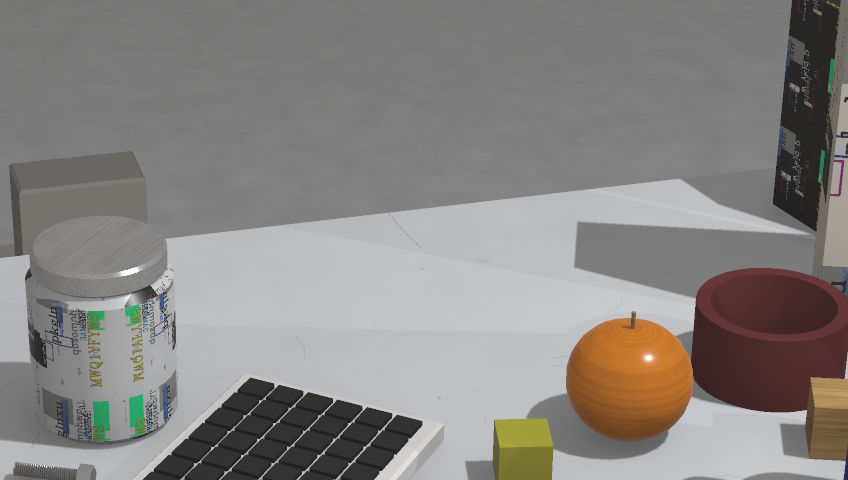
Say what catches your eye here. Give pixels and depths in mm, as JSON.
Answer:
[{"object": "bolt", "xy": [54, 472], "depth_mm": 1299}, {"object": "jar", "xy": [102, 329], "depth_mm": 1302}]

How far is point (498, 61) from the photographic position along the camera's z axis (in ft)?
12.897

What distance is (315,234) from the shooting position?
5.202 feet

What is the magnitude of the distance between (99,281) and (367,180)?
2220 millimetres

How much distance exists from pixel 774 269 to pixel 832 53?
179 mm

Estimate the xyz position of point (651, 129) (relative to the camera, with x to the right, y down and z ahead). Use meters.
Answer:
(0.357, -0.173, 3.693)

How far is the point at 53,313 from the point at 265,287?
23.7 cm

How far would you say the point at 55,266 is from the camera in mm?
1299

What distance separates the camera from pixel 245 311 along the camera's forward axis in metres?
1.487

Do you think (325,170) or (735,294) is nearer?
(735,294)

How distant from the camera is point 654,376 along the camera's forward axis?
51.89 inches

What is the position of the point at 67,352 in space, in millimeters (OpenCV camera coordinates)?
(-199, 63, 1311)

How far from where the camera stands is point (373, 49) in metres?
3.968

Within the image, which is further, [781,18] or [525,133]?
[781,18]

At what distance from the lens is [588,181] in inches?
138.52

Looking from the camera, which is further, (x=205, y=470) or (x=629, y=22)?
(x=629, y=22)

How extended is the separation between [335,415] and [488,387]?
0.111 m

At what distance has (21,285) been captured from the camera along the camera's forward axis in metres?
1.513
